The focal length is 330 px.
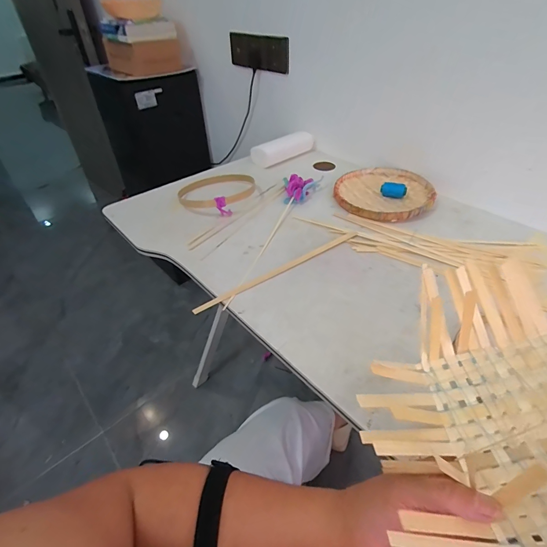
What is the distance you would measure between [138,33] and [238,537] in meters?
1.347

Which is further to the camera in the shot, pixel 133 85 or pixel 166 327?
pixel 166 327

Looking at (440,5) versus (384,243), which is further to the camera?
(440,5)

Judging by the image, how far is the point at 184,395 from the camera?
120.2 cm

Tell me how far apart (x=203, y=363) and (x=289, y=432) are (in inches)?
23.43

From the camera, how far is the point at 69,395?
113.4 cm

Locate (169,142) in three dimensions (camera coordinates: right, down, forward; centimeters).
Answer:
(-41.6, -52.3, 131.6)

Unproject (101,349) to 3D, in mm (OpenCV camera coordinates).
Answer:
(-666, 295, 1279)

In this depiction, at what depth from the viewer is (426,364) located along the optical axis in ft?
1.023

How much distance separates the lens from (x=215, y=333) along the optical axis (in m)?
1.133

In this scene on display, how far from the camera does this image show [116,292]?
1537 millimetres

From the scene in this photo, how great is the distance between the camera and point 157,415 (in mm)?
1159

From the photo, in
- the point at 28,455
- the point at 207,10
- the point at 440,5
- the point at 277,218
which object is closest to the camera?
the point at 277,218

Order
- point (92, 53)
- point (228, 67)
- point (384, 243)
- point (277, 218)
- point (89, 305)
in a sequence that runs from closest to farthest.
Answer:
point (384, 243) → point (277, 218) → point (228, 67) → point (89, 305) → point (92, 53)

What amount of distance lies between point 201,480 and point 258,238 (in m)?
0.423

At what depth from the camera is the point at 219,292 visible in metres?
0.531

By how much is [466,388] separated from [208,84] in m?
1.355

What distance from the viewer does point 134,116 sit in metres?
1.222

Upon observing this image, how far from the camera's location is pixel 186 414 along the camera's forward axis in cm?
118.2

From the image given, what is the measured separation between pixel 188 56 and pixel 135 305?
1.014 metres

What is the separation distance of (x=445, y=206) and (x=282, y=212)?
34.7 centimetres

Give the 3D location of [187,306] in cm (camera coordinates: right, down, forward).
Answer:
(-38.2, 14.5, 146.7)

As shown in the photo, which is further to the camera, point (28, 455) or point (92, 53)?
point (92, 53)
